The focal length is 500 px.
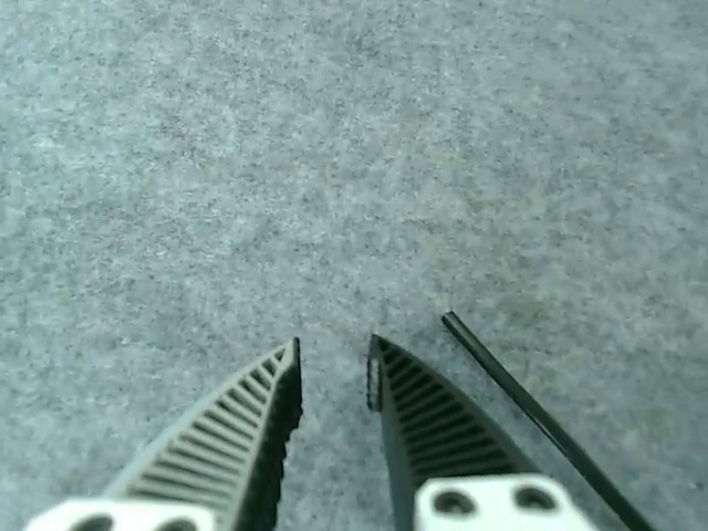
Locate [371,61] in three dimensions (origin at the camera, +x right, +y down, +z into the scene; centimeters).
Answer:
(0.9, -9.0, 22.0)

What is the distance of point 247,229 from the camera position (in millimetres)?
190

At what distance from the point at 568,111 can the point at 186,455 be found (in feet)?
0.682

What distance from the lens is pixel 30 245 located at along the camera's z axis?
0.181m

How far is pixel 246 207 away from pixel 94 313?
65mm

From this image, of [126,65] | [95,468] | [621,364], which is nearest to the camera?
[95,468]

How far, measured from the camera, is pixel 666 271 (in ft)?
0.651

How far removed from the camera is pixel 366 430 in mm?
170

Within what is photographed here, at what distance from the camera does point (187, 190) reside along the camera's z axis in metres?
0.193

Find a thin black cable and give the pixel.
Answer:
[531,410]

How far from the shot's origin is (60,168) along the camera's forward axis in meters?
0.191

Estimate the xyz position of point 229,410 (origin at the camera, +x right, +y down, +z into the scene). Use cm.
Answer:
(-2.3, 2.8, 9.6)

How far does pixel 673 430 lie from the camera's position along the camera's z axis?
0.178m

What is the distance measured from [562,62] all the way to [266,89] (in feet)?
0.440

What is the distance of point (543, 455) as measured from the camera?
0.564 ft

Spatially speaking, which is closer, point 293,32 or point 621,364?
point 621,364

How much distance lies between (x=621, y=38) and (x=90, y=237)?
0.248 metres
